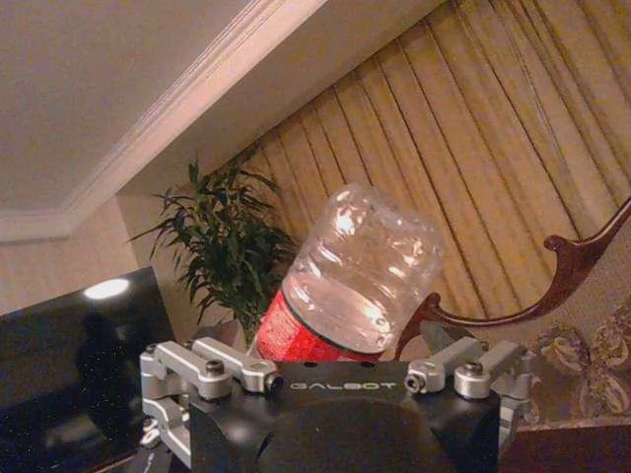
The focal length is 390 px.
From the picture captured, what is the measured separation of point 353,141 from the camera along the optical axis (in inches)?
99.86

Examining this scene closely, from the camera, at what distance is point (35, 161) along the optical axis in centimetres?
241.9

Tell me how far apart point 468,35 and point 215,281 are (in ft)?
6.462

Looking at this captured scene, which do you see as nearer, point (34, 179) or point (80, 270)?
point (34, 179)

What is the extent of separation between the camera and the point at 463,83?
2.118 m

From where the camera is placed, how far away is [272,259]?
94.35 inches

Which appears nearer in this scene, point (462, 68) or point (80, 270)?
point (462, 68)

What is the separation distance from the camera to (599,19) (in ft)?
5.841

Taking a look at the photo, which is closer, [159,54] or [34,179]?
[159,54]

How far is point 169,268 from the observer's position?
2910mm

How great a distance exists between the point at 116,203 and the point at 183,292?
0.808 meters

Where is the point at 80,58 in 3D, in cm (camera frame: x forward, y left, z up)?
(180.0, 108.9, 85.6)

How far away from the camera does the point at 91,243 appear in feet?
9.984

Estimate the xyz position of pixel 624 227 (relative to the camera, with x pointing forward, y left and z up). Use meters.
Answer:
(1.387, -1.140, 0.045)

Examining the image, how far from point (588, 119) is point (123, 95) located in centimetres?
242.2

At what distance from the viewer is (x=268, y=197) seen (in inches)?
116.57

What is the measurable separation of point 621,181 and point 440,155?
860 millimetres

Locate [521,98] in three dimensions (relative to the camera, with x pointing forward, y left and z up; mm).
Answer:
(1972, -1085, 732)

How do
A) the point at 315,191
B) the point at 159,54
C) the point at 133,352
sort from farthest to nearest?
the point at 315,191
the point at 133,352
the point at 159,54

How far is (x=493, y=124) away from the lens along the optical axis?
2049 millimetres

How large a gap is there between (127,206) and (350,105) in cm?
175.9

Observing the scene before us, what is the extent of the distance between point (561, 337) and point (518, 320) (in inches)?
9.52

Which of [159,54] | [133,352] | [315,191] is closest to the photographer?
[159,54]
